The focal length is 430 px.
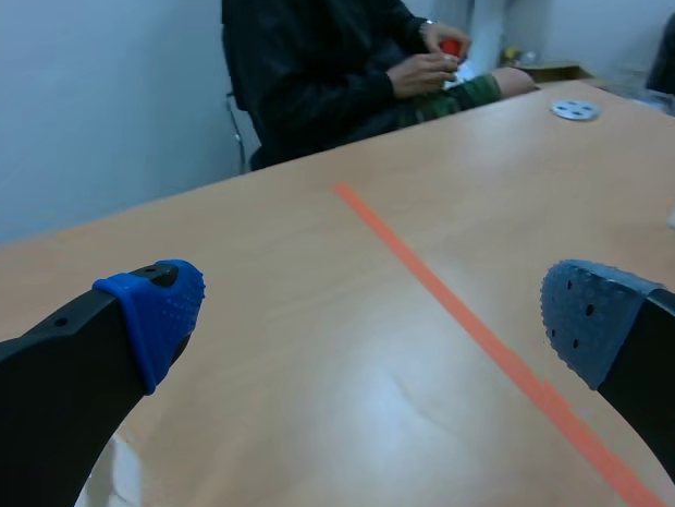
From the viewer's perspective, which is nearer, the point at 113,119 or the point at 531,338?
the point at 531,338

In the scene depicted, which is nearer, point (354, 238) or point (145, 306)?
point (145, 306)

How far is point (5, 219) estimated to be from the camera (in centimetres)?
97.3

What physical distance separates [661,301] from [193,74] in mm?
1101

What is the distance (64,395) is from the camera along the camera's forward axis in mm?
71

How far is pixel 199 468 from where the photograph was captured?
12.54 inches

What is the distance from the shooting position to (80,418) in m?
0.075

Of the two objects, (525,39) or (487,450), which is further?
(525,39)

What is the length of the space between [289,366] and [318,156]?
354mm

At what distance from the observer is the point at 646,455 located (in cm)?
30.7

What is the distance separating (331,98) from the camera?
2.733 feet

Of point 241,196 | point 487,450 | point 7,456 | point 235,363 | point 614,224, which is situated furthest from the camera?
point 241,196

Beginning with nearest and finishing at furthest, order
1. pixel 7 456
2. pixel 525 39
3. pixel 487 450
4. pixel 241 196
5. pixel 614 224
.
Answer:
pixel 7 456 < pixel 487 450 < pixel 614 224 < pixel 241 196 < pixel 525 39

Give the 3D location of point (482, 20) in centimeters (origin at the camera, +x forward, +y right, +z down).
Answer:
(178.6, 60.7, -97.5)

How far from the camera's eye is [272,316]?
1.380 ft

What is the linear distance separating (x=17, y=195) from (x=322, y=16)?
773mm

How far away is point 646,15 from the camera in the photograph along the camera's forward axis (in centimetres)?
192.6

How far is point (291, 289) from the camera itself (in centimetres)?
44.5

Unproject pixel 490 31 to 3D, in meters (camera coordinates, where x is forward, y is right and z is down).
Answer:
(1.847, 0.661, -0.961)

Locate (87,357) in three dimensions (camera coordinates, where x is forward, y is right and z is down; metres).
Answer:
(0.075, -0.044, 0.018)

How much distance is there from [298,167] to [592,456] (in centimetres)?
47.7

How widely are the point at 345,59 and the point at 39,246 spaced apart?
2.027ft

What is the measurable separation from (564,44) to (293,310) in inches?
87.14
